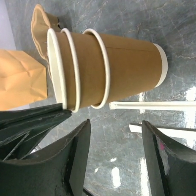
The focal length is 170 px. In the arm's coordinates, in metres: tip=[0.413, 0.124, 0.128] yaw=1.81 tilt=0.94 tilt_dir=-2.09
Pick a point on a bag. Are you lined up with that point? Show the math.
Bag: at (9, 80)
Going straight down, the gripper lands at: (175, 100)
Error right in the picture: about -0.430 m
Error up in the picture: about -0.005 m (measured parallel to the ground, though from here the point appears above the landing spot)
Picture right, in the arm's axes = (cos(yaw), sin(yaw)) = (cos(1.81), sin(1.81)) = (-0.237, 0.972)
Picture up, in the arm's axes = (-sin(yaw), cos(yaw)) = (-0.972, -0.237)
Move = error right * picture right + error up * picture up = -0.430 * (-0.237, 0.972) + (-0.005) * (-0.972, -0.237) = (0.107, -0.417) m
Goal = tip + move = (0.413, 0.124) + (0.107, -0.417) = (0.520, -0.293) m
Length of the move = sqrt(0.107^2 + (-0.417)^2) = 0.431 m
Lined up (within 0.02 m)? 0.431 >= 0.02, so no
